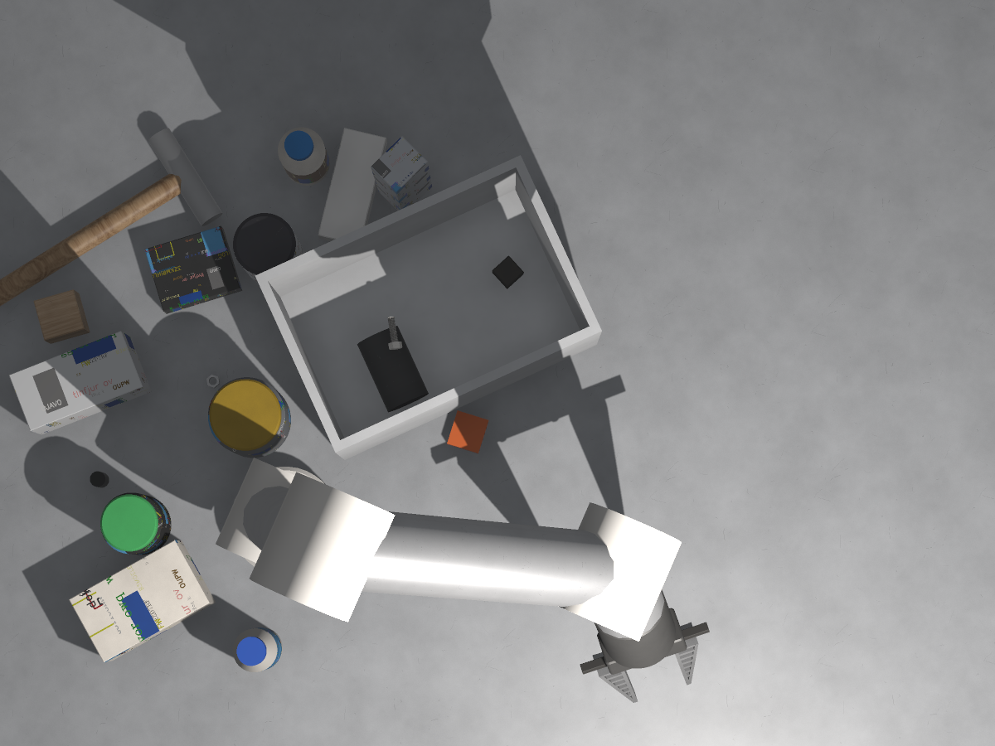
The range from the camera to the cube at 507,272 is 10 ft.
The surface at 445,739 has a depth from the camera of 10 ft.
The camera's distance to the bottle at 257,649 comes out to 10 ft.
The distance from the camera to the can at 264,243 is 10 ft.
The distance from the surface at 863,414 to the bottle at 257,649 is 2 ft.
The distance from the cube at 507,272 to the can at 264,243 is 1 ft.
